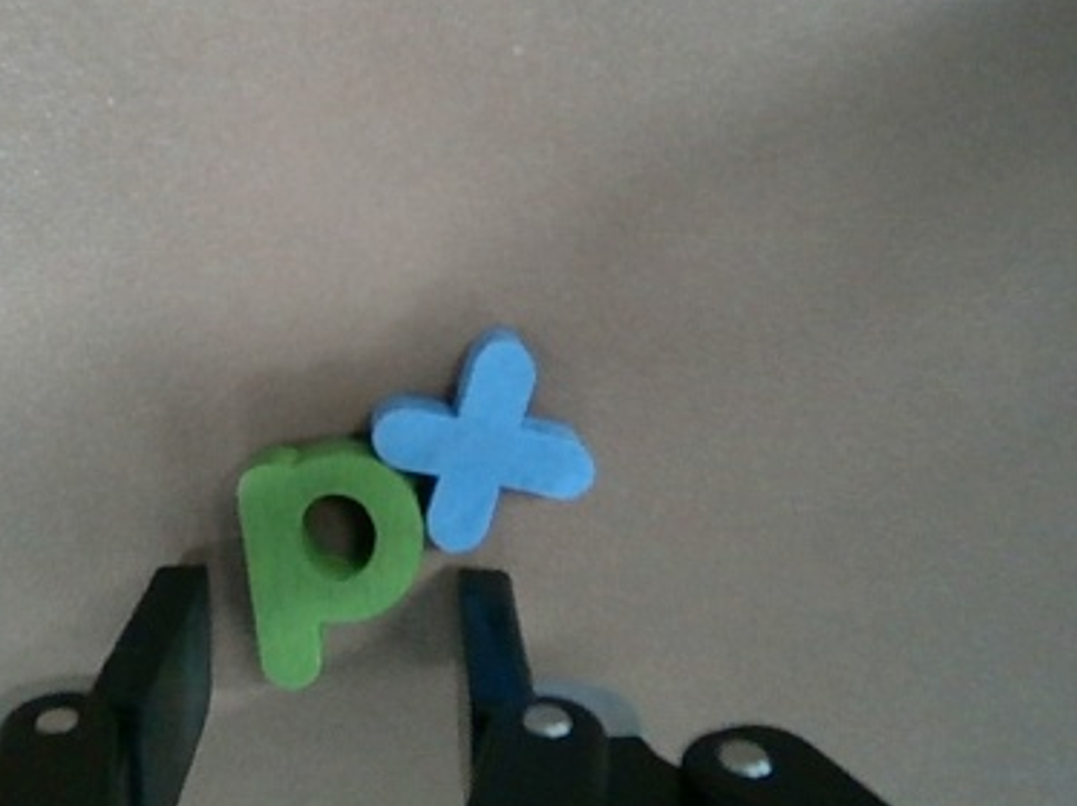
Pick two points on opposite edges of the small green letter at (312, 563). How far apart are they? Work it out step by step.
Physical size ≈ 2.3 cm
Edges: (250, 572), (421, 548)
Apparent size = √((421 − 250)² + (572 − 548)²) = 173 px
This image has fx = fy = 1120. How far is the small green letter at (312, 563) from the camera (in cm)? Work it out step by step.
Distance = focal length × physical size ÷ apparent size = 1120 × 2.3 ÷ 173 = 14.9 cm
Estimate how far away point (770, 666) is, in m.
0.159
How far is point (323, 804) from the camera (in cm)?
16.2
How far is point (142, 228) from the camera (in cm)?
15.1
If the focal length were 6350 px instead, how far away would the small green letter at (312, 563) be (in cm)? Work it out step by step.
Distance = focal length × physical size ÷ apparent size = 6350 × 2.3 ÷ 173 = 84.4 cm
